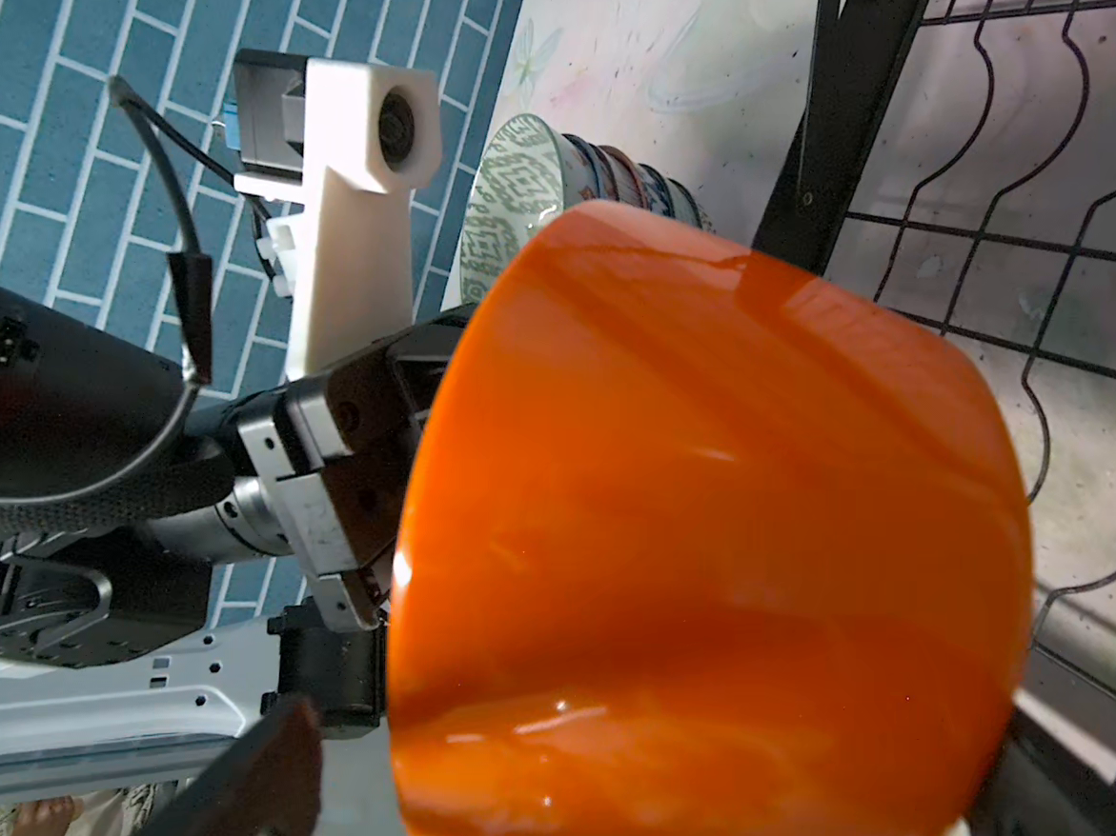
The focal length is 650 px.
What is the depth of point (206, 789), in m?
0.074
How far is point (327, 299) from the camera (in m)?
0.180
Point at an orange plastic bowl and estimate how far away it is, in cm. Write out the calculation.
Position in the image: (710, 617)
Opposite edges: (405, 507), (1026, 631)
Size in pixels = sqrt((1026 - 405)**2 + (631 - 507)**2) = 633 px
Real size ~ 7.2 cm
Distance from the camera = focal length * real size / size in pixels = 650 * 7.2 / 633 = 7.4 cm
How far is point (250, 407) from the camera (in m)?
0.168
